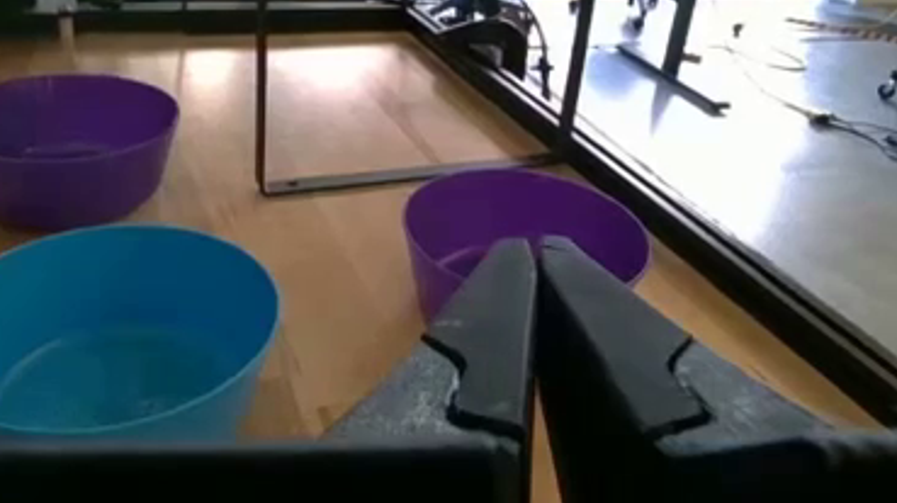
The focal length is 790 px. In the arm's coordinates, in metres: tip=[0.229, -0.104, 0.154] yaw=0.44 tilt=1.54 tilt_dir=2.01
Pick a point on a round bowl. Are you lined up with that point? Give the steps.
Round bowl: pixel (480, 207)
Where the gripper would land if it went straight down: below the picture
Gap right in the picture ≈ 0.013 m
Gap up in the picture ≈ 0.284 m
Picture right, in the arm's axes = (cos(yaw), sin(yaw)) = (cos(0.44), sin(0.44)) = (0.905, 0.426)
Picture up, in the arm's axes = (-sin(yaw), cos(yaw)) = (-0.426, 0.905)
Move = gap right × picture right + gap up × picture up = 0.013 × (0.905, 0.426) + 0.284 × (-0.426, 0.905) = (-0.109, 0.263) m
Goal = tip + move = (0.229, -0.104) + (-0.109, 0.263) = (0.120, 0.159) m
Distance to move = √((-0.109)² + 0.263²) = 0.285 m
Lined up (within 0.02 m)? 0.285 ≥ 0.02, so no
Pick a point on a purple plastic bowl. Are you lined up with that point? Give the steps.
Purple plastic bowl: pixel (42, 122)
Where the gripper would land if it went straight down: below the picture
Gap right in the picture ≈ -0.248 m
Gap up in the picture ≈ 0.342 m
Picture right, in the arm's axes = (cos(yaw), sin(yaw)) = (cos(0.44), sin(0.44)) = (0.905, 0.426)
Picture up, in the arm's axes = (-sin(yaw), cos(yaw)) = (-0.426, 0.905)
Move = gap right × picture right + gap up × picture up = -0.248 × (0.905, 0.426) + 0.342 × (-0.426, 0.905) = (-0.370, 0.204) m
Goal = tip + move = (0.229, -0.104) + (-0.370, 0.204) = (-0.141, 0.100) m
Distance to move = √((-0.370)² + 0.204²) = 0.423 m
Lined up (within 0.02 m)? 0.423 ≥ 0.02, so no
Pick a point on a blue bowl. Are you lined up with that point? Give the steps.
Blue bowl: pixel (96, 341)
Where the gripper would land if it went straight down: below the picture
Gap right in the picture ≈ -0.145 m
Gap up in the picture ≈ 0.173 m
Picture right, in the arm's axes = (cos(yaw), sin(yaw)) = (cos(0.44), sin(0.44)) = (0.905, 0.426)
Picture up, in the arm's axes = (-sin(yaw), cos(yaw)) = (-0.426, 0.905)
Move = gap right × picture right + gap up × picture up = -0.145 × (0.905, 0.426) + 0.173 × (-0.426, 0.905) = (-0.205, 0.095) m
Goal = tip + move = (0.229, -0.104) + (-0.205, 0.095) = (0.024, -0.009) m
Distance to move = √((-0.205)² + 0.095²) = 0.226 m
Lined up (within 0.02 m)? 0.226 ≥ 0.02, so no
